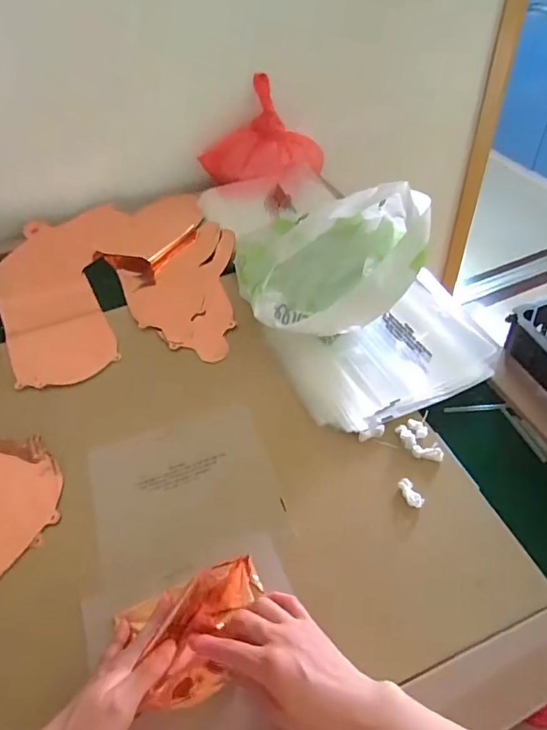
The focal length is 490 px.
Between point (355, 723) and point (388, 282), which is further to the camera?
point (388, 282)

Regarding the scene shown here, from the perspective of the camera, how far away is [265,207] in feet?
2.926

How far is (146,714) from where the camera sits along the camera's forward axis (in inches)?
16.29

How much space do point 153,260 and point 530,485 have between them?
0.668 meters

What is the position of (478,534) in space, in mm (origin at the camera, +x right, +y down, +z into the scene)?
(205, 169, 488)

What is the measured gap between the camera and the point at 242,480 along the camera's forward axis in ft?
1.810

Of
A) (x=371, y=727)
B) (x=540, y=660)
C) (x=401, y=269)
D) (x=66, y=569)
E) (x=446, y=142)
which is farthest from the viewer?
(x=446, y=142)

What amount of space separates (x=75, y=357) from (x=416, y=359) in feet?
1.549

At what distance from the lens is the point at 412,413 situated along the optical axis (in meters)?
0.585

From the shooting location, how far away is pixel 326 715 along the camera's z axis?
358mm

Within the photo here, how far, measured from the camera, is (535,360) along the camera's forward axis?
25.63 inches

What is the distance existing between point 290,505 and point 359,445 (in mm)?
107

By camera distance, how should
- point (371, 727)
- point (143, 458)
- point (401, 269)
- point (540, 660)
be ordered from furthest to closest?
point (401, 269)
point (143, 458)
point (540, 660)
point (371, 727)

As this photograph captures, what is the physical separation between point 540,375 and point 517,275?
62.77 inches

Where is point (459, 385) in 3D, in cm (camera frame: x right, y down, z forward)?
(23.1, 2.6, 60.7)

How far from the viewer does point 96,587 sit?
19.15 inches

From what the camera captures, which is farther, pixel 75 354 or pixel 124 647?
pixel 75 354

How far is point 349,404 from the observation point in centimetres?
60.1

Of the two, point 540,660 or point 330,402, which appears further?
point 330,402

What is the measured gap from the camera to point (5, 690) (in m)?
0.441

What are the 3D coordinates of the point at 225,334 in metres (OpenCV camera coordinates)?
(-0.070, -0.044, 0.708)

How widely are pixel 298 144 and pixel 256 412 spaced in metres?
0.648
